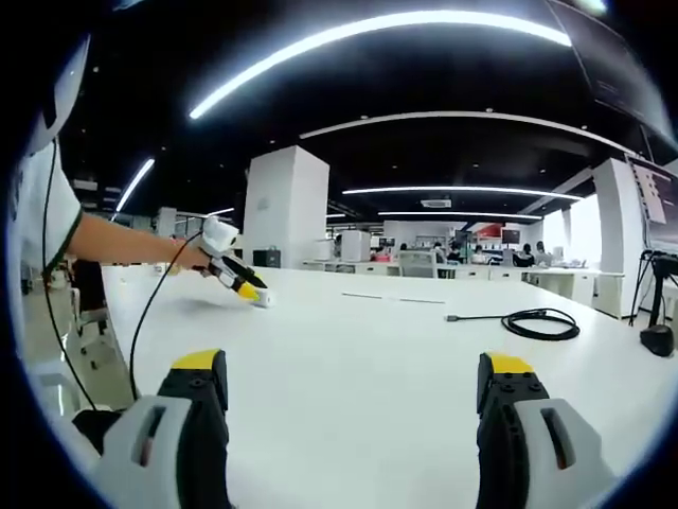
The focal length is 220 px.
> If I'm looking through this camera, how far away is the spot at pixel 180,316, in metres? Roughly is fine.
Approximately 0.32 metres
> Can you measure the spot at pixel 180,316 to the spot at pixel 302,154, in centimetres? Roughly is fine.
Approximately 353 centimetres
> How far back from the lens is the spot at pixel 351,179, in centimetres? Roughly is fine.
Approximately 482 centimetres
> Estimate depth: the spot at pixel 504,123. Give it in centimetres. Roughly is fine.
Approximately 210 centimetres
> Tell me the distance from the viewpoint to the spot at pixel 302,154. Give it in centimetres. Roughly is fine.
Approximately 331 centimetres
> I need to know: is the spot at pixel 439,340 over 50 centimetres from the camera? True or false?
False
